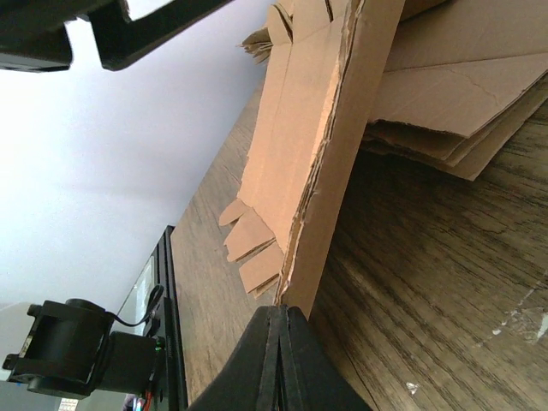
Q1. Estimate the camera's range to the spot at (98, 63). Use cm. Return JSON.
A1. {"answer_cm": 50.9}

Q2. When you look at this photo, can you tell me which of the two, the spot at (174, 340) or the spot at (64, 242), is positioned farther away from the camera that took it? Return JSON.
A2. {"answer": "spot at (64, 242)"}

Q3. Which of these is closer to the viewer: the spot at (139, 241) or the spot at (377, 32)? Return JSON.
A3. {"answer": "spot at (377, 32)"}

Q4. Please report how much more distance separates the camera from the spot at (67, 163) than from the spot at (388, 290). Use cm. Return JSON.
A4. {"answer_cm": 37.2}

